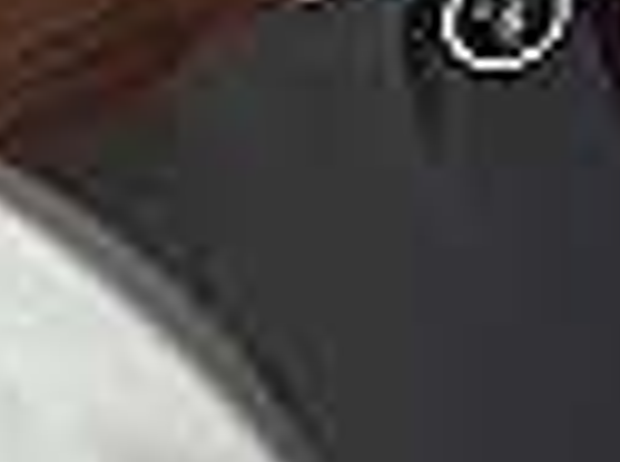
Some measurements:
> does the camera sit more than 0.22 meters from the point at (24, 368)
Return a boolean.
false
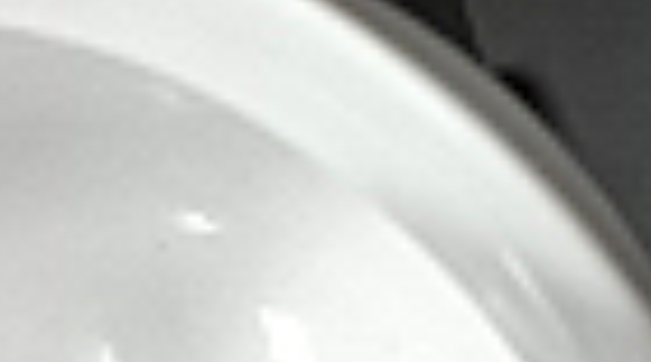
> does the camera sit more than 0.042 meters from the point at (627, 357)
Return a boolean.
true
